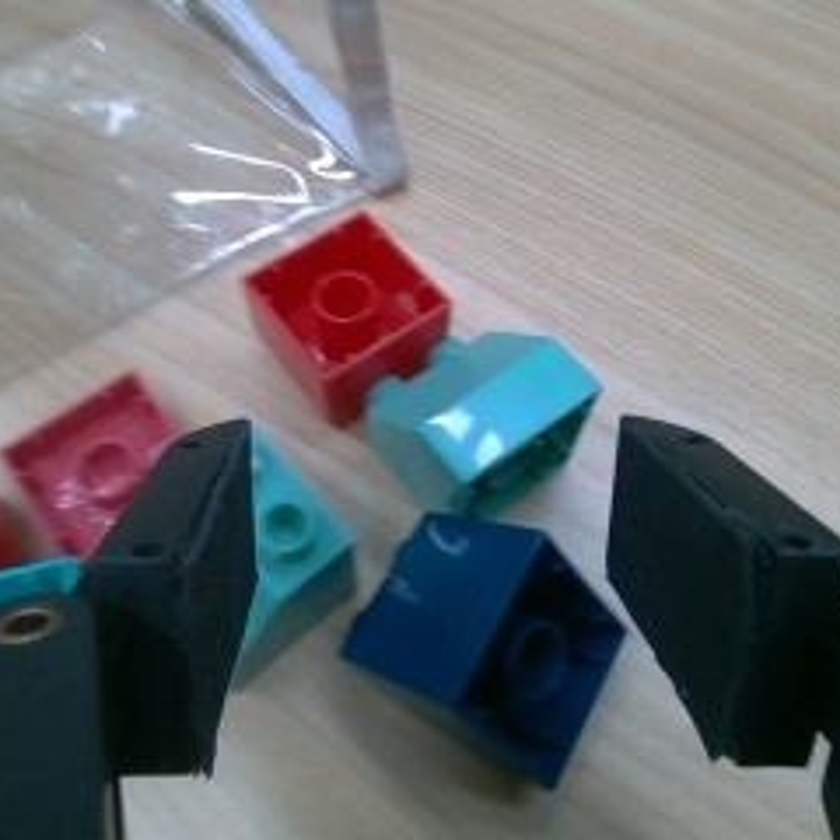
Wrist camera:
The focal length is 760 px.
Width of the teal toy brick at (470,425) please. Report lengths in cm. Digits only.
4.0
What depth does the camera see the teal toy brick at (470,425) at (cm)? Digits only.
13.4
